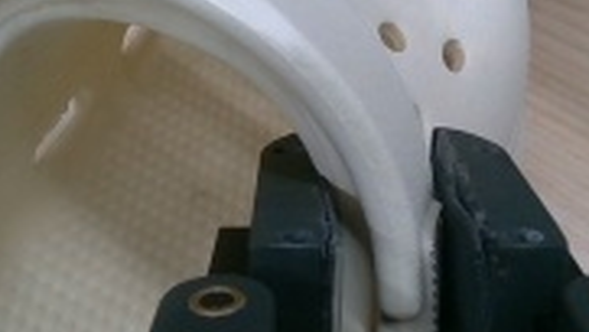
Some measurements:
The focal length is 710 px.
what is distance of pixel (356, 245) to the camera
0.090 m

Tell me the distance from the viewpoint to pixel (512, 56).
0.158 m

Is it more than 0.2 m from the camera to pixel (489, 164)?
no

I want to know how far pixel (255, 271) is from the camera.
0.076 m

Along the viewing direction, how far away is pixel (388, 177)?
0.083 m

